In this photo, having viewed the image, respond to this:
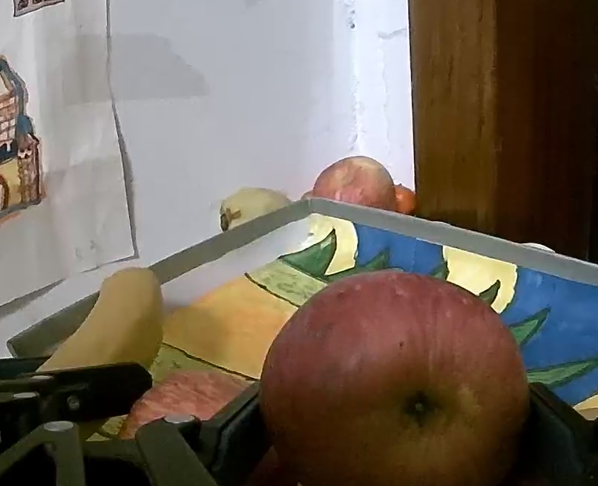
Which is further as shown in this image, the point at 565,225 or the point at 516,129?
the point at 565,225

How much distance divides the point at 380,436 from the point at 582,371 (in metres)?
0.193

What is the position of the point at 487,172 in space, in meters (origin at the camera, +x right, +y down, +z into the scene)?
(0.145, -0.056, 0.411)

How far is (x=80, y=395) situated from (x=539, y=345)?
0.228m

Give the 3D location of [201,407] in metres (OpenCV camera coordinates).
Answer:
(-0.032, 0.052, 0.170)

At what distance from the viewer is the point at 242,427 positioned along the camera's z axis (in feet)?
0.364

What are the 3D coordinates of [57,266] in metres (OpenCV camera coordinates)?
(-0.168, 0.014, 0.357)

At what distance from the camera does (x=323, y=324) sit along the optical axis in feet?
0.374

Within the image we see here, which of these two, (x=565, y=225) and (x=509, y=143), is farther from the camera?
(x=565, y=225)

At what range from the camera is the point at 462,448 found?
0.340 feet

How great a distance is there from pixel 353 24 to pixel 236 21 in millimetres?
119

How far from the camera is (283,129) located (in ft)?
1.487

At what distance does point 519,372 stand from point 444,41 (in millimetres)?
345

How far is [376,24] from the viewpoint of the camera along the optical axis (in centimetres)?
44.7

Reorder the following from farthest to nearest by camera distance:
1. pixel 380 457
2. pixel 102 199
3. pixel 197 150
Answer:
pixel 197 150
pixel 102 199
pixel 380 457

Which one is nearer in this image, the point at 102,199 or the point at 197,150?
the point at 102,199

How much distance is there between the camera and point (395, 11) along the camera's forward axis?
1.407 ft

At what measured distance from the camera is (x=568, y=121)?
0.461m

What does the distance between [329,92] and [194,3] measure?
0.151m

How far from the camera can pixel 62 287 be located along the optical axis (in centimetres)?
36.5

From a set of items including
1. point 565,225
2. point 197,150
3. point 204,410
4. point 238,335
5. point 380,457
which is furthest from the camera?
point 565,225

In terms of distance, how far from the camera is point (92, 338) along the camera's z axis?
213 millimetres

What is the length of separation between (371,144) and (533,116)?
147mm
